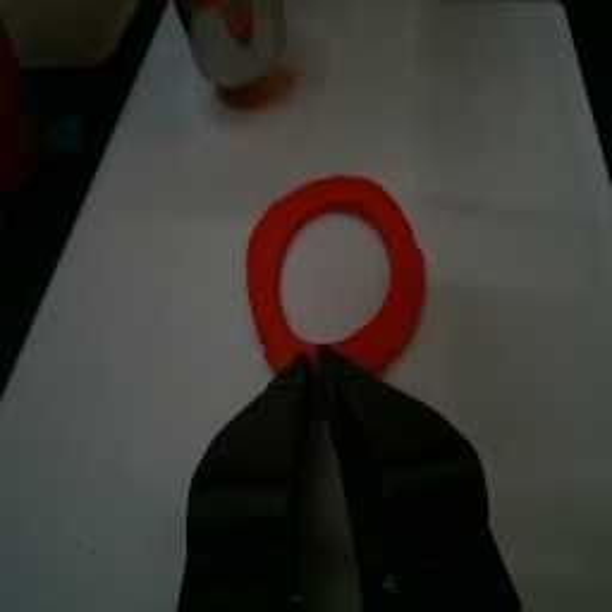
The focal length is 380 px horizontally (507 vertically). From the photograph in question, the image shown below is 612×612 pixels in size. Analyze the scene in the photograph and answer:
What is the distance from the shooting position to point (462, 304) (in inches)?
5.91

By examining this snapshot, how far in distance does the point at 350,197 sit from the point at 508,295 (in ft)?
0.240

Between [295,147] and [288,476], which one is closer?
[288,476]

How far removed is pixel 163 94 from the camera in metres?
0.218

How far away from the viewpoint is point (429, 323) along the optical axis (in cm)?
14.8

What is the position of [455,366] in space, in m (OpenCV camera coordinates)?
(0.057, 0.017, 0.141)

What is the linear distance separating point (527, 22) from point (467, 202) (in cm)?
10.8

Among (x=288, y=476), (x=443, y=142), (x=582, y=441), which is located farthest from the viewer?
(x=443, y=142)

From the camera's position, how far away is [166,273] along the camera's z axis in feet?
0.560

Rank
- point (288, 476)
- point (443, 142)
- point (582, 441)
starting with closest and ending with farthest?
point (288, 476), point (582, 441), point (443, 142)

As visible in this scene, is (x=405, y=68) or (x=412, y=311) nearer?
(x=412, y=311)

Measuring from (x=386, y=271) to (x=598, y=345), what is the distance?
0.084m

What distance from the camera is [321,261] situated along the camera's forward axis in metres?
0.164

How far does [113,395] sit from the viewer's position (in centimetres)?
15.1

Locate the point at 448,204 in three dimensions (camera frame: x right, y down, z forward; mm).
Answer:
(64, -35, 169)

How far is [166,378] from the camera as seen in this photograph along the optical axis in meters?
0.151

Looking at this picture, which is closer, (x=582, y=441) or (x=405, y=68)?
(x=582, y=441)

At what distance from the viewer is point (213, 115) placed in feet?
0.680

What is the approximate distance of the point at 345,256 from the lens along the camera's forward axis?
0.164m

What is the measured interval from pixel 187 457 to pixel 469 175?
153mm

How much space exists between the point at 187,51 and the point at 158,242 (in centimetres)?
11.0

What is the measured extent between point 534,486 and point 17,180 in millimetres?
257

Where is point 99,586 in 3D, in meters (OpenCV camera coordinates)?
(-0.070, 0.071, 0.126)
